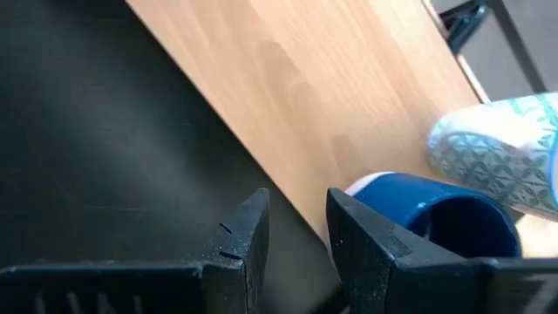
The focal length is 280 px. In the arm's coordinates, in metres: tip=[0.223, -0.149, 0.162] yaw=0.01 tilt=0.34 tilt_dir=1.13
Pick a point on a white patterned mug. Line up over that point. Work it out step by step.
White patterned mug: pixel (501, 153)
Where the gripper would land: (269, 172)
Offset right in the picture ≈ 0.138 m
Offset up in the picture ≈ 0.018 m
Picture right, in the arm's axes = (cos(yaw), sin(yaw)) = (cos(0.01), sin(0.01)) = (1.000, 0.010)
Picture up, in the arm's axes = (-sin(yaw), cos(yaw)) = (-0.010, 1.000)
Move = offset right × picture right + offset up × picture up = 0.138 × (1.000, 0.010) + 0.018 × (-0.010, 1.000) = (0.138, 0.019) m
New position = tip + move = (0.223, -0.149) + (0.138, 0.019) = (0.361, -0.130) m
Length of the move = √(0.138² + 0.019²) = 0.139 m
Lined up to begin with (within 0.02 m)? 0.139 ≥ 0.02, so no
